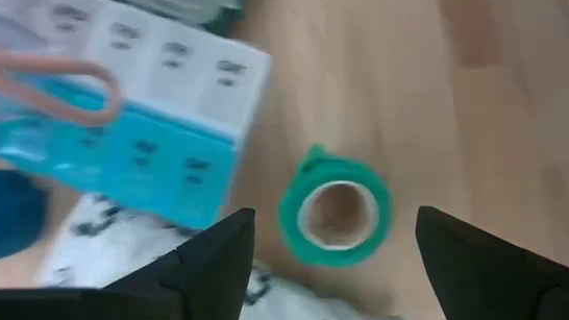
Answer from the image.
Between the teal tape roll located at column 334, row 214 and point column 317, row 292, the distance is 45mm.
Between point column 186, row 73 and point column 127, row 188, the distance is 60mm.
Between point column 479, row 300 and point column 171, row 121, the distance is 140mm.
Between point column 253, row 68 and point column 252, row 85, the distance is 8mm.
